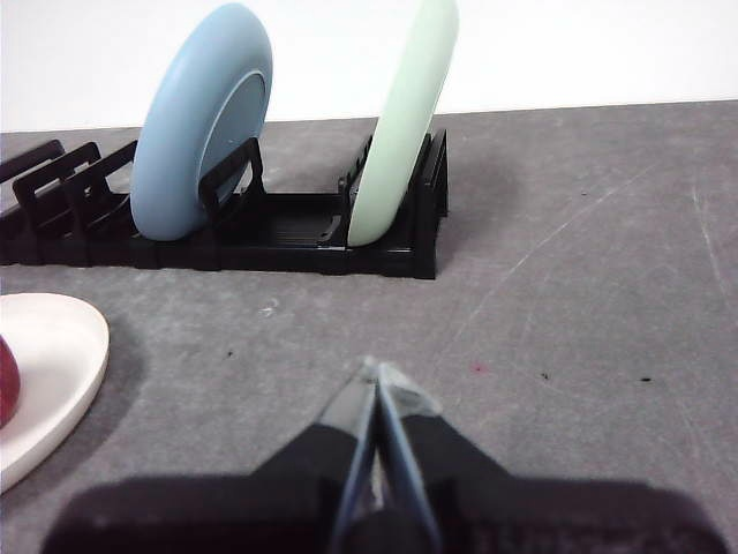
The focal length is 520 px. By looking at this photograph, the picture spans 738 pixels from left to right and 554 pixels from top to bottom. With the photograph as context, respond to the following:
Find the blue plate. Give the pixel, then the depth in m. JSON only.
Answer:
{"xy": [196, 121], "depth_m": 0.351}

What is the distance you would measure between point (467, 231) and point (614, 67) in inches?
16.27

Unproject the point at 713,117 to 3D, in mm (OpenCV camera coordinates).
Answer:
(405, -192, 631)

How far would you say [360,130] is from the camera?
2.356ft

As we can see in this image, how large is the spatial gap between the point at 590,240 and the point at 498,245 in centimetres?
7.2

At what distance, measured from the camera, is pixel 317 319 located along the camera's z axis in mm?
363

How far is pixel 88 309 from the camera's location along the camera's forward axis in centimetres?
35.0

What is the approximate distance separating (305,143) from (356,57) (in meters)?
0.16

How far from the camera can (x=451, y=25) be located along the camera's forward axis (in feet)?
1.08

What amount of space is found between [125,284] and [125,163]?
0.13m

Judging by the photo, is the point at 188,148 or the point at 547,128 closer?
the point at 188,148

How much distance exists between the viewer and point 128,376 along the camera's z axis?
331 millimetres

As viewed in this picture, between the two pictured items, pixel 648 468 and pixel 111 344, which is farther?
pixel 111 344

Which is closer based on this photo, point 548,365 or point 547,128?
point 548,365

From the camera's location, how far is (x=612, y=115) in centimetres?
67.1

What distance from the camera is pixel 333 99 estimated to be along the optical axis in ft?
2.55

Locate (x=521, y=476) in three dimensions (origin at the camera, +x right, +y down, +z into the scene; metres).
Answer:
(0.067, 0.094, 0.245)

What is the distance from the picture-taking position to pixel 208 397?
30.8 centimetres

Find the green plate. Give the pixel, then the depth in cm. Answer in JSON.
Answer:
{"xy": [400, 121], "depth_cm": 30.2}

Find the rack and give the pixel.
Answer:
[288,238]
